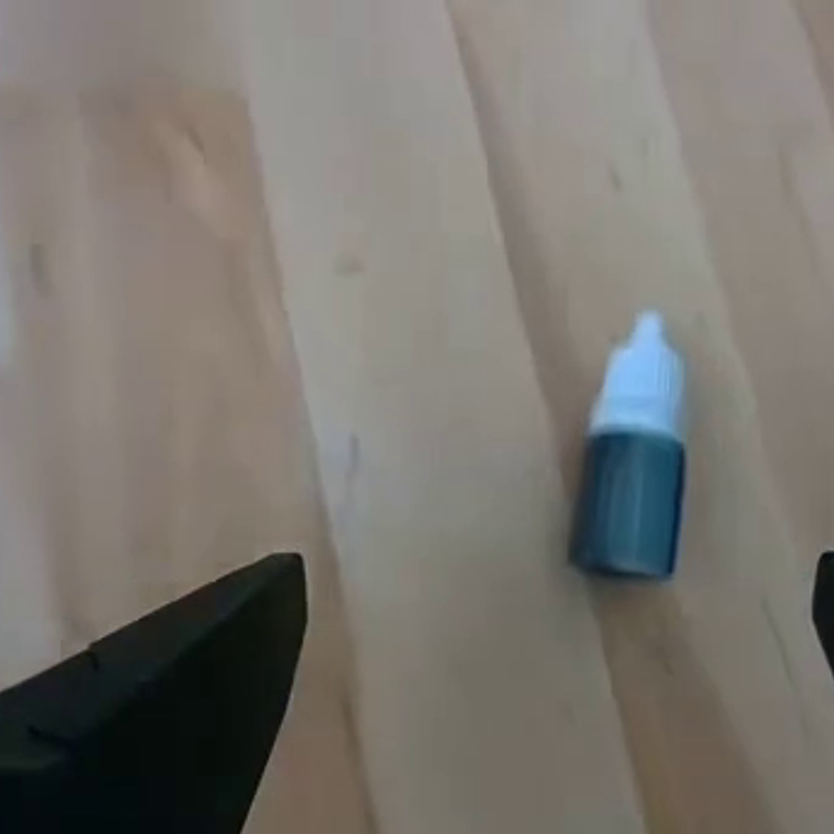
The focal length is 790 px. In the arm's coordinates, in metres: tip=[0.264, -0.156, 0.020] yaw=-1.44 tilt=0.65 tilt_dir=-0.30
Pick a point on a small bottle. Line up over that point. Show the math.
Small bottle: at (636, 447)
Where the gripper would land: (500, 590)
Error right in the image ≈ 0.019 m
Error up in the image ≈ 0.024 m
Image right, in the arm's axes = (cos(yaw), sin(yaw)) = (cos(-1.44), sin(-1.44)) = (0.130, -0.991)
Image up, in the arm's axes = (-sin(yaw), cos(yaw)) = (0.991, 0.130)
Move = error right × image right + error up × image up = 0.019 × (0.130, -0.991) + 0.024 × (0.991, 0.130) = (0.026, -0.016) m
Target = tip + move = (0.264, -0.156) + (0.026, -0.016) = (0.290, -0.172) m
Distance to move = √(0.026² + (-0.016)²) = 0.031 m
Lined up already (within 0.02 m)? 0.031 ≥ 0.02, so no
